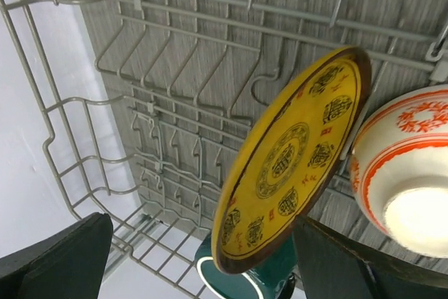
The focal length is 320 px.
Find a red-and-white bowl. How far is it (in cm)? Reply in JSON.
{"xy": [406, 165], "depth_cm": 17.4}
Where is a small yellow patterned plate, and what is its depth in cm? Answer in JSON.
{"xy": [287, 159], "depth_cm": 20.5}
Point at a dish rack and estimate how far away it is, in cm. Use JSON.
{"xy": [193, 62], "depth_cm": 27.9}
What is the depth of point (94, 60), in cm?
35.8
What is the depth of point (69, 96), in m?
0.362
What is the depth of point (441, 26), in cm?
17.0
